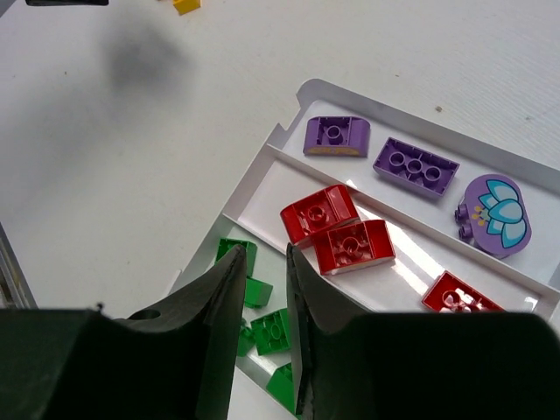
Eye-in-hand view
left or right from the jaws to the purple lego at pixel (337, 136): Right.
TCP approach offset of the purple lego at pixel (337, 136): 0.181 metres.
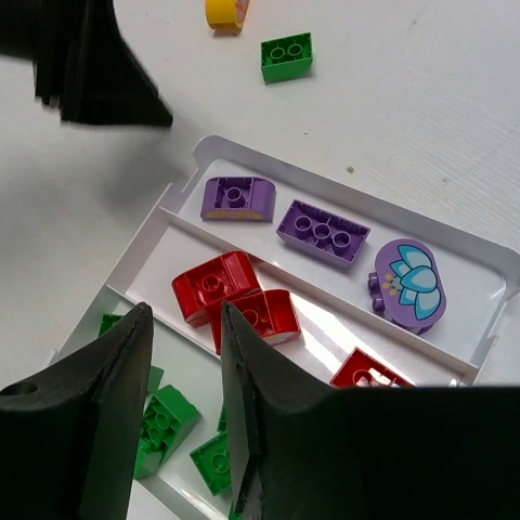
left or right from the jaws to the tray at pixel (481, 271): Right.
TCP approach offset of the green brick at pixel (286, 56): 0.329 metres.
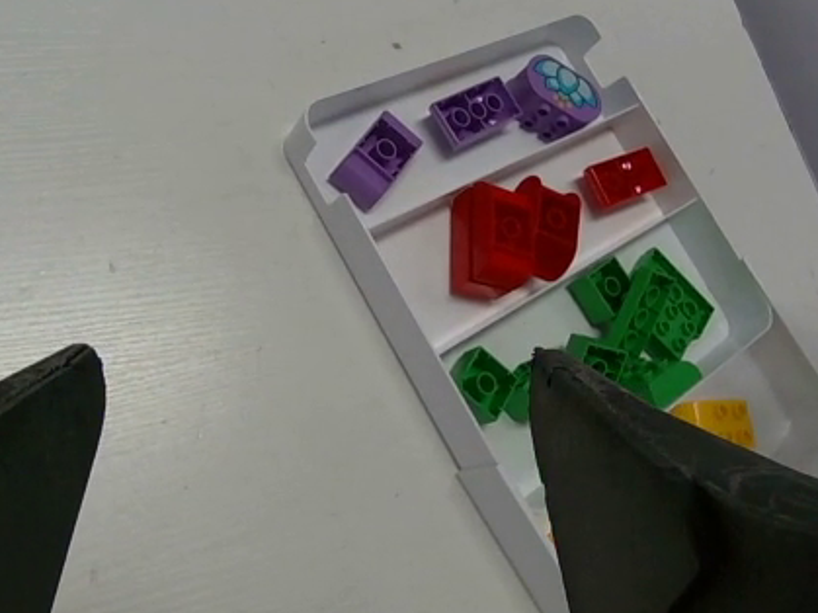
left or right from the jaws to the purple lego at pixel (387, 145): Right.
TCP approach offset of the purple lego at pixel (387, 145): 0.279 metres.
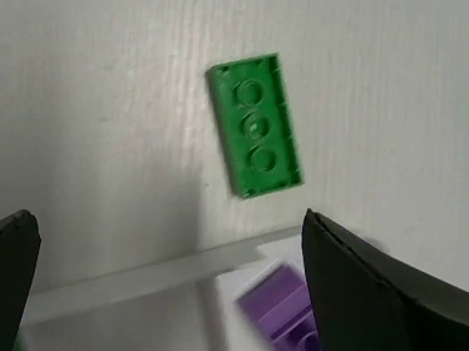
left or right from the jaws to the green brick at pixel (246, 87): Right.
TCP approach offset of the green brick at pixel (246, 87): 0.096 metres.
